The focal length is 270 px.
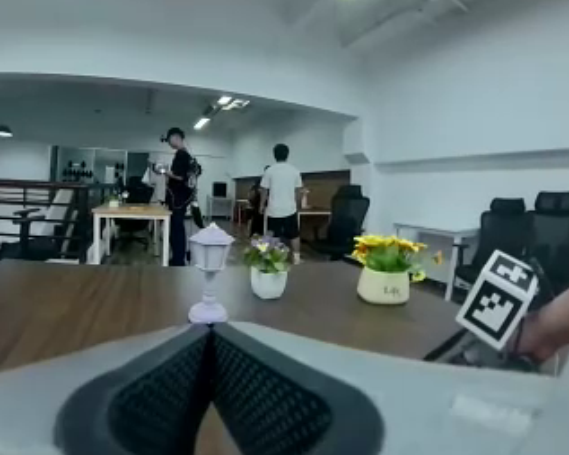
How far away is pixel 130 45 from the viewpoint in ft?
6.71

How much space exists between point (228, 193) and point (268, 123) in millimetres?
1598

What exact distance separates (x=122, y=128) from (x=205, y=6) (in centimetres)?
281.7

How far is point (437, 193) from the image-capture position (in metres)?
2.95

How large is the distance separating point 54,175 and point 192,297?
16.302 ft

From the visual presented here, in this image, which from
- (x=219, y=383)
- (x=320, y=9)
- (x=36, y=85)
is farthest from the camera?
(x=36, y=85)

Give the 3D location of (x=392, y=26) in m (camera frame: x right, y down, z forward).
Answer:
(1.388, -2.205, 2.668)

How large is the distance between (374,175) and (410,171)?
0.49 metres

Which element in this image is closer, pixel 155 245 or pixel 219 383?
pixel 219 383

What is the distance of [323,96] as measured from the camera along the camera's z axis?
10.457ft

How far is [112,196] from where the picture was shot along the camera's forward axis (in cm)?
249.1

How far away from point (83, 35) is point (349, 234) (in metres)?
3.63

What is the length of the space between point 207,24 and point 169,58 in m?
0.62

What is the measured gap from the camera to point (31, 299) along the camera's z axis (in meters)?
0.41

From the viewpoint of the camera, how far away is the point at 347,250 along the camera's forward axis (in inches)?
121.22

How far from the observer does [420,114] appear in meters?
2.88

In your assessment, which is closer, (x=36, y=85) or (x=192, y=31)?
(x=192, y=31)

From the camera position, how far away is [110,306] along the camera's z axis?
0.48 meters

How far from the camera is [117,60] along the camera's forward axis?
6.627ft

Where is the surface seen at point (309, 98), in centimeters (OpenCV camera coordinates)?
(36.2, -152.8, 309.7)

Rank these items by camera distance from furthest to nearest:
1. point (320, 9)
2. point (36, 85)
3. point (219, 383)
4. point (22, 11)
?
point (36, 85) > point (320, 9) > point (22, 11) > point (219, 383)

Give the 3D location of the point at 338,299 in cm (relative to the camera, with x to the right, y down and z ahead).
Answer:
(13.9, 18.1, 71.1)

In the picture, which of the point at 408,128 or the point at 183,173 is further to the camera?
the point at 408,128
